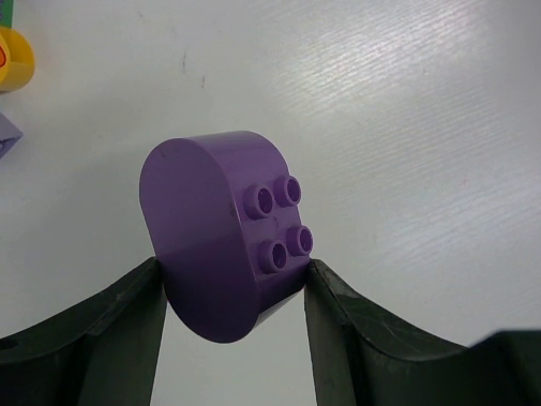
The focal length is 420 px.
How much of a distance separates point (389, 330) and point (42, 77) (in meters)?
0.269

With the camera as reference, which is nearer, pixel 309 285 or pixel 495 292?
pixel 309 285

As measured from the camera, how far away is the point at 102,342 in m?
0.082

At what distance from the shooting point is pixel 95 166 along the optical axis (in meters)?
0.278

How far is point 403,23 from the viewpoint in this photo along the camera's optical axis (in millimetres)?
272

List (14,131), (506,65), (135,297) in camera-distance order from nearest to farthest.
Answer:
(135,297)
(14,131)
(506,65)

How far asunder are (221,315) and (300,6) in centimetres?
21.2

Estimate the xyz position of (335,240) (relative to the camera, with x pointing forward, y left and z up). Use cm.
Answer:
(30.3, -4.7, -2.7)

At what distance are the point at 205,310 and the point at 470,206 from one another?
0.793 ft

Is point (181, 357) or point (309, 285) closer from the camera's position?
point (309, 285)

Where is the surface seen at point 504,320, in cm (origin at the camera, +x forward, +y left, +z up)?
(32.8, -18.1, -9.2)

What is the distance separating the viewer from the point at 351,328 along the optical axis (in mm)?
83

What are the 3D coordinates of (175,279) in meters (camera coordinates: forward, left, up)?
(0.133, 0.031, -0.025)

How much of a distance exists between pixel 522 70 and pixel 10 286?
0.385 metres

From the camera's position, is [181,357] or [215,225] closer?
[215,225]

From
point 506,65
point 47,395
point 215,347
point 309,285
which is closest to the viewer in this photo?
point 47,395

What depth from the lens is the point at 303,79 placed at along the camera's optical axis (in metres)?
0.276

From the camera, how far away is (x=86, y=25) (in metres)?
0.258

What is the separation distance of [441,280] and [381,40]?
0.176 meters

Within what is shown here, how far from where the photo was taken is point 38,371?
58mm

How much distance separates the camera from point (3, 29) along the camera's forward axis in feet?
0.788

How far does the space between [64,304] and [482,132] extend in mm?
321

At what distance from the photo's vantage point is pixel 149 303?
0.121 m
